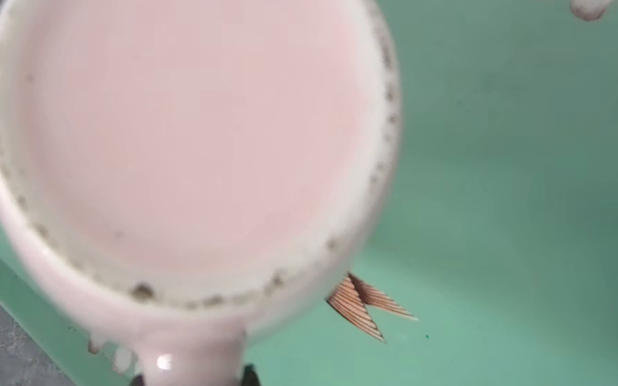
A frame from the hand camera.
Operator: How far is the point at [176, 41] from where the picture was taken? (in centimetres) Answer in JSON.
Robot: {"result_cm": 5.6}
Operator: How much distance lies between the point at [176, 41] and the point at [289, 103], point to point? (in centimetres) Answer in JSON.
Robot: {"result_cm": 1.6}
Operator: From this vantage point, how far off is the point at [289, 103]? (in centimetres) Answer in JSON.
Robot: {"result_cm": 5.9}
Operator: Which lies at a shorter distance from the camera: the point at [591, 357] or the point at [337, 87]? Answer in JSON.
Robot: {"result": "point at [337, 87]"}
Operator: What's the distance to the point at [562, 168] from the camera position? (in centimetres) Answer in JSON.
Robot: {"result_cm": 18.5}
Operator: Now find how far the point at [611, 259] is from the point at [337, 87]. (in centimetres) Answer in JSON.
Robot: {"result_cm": 14.6}
